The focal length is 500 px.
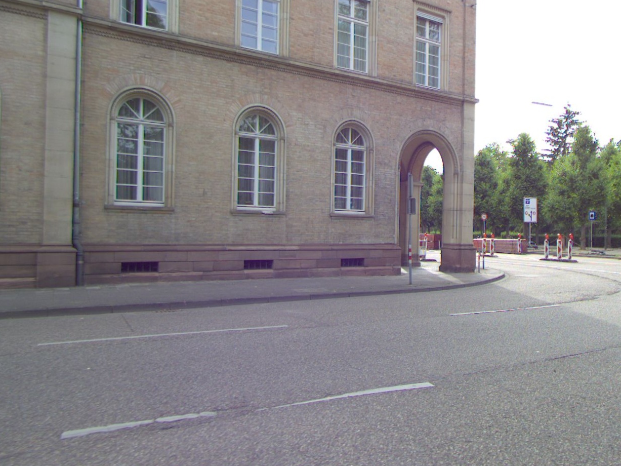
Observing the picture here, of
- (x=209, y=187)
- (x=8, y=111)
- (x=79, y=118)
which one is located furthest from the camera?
(x=209, y=187)

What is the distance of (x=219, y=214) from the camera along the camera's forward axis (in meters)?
13.6

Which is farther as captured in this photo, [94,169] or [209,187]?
[209,187]

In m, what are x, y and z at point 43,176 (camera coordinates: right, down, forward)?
(-5.75, -1.18, 11.55)

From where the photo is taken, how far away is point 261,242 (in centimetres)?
1411

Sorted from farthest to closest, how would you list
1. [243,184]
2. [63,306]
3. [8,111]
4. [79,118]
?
[243,184]
[79,118]
[8,111]
[63,306]

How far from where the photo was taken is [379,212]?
1581cm

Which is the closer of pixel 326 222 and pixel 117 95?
pixel 117 95

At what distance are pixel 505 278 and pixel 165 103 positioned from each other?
10860 millimetres

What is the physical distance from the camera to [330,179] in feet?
49.4

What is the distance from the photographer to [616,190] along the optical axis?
37.1m

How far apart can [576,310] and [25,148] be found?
11.8 metres

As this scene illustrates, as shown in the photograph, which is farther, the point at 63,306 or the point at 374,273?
the point at 374,273

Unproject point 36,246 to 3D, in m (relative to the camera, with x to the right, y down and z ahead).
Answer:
(-5.83, 0.28, 11.44)

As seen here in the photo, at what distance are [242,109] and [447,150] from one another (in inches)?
294

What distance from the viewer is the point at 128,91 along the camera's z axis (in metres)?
12.7

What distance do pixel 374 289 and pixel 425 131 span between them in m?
6.87

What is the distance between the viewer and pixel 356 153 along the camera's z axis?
16132mm

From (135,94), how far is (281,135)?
381 centimetres

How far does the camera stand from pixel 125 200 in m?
12.8

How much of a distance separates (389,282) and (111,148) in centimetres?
760

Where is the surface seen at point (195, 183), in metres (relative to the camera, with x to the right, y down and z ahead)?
(-2.93, -1.25, 13.33)

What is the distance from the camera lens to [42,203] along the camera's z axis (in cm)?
1158
